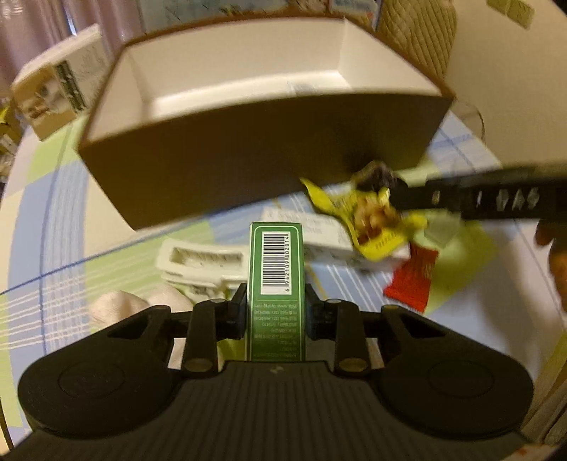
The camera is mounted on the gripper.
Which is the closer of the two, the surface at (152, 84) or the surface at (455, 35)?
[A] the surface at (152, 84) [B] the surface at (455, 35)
A
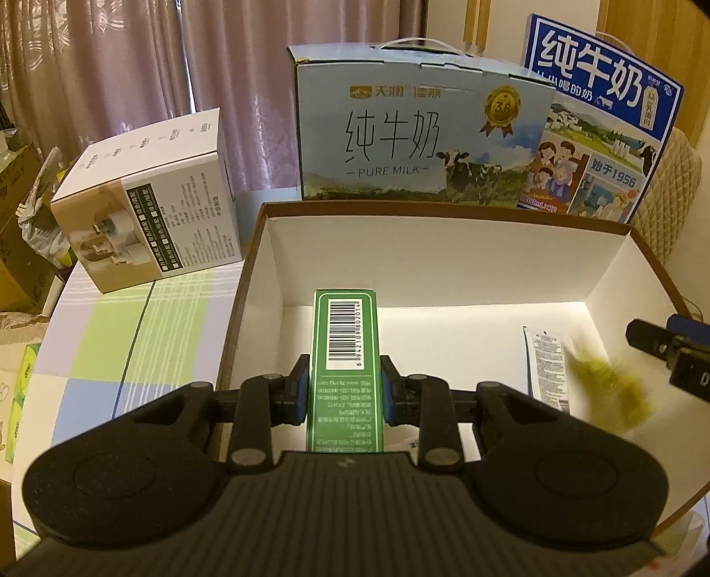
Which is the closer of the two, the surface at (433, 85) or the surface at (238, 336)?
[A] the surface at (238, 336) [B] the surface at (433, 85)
A
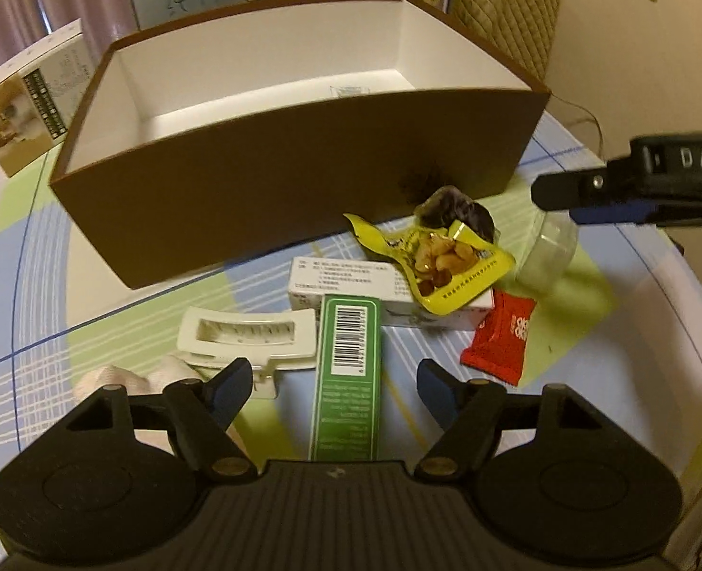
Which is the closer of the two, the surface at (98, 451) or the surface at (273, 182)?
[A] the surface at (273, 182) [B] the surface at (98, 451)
B
